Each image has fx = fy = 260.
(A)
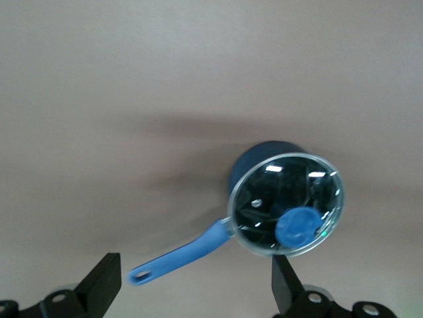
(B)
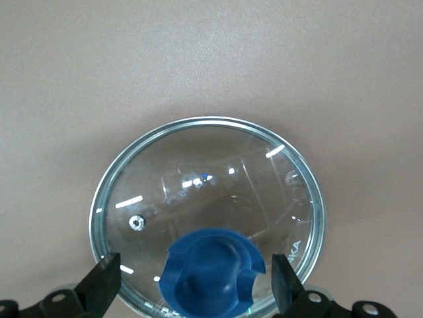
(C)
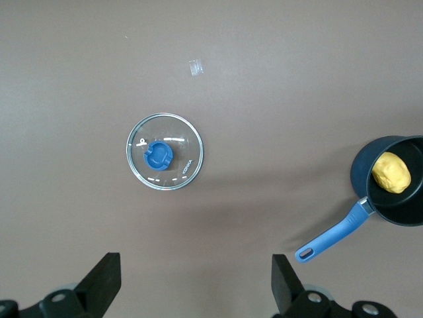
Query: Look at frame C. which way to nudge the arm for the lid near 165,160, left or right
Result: Left.
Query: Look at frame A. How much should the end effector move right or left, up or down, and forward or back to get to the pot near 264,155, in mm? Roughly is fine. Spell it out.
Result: Eighty-two millimetres right / fifty-three millimetres up / two hundred two millimetres forward.
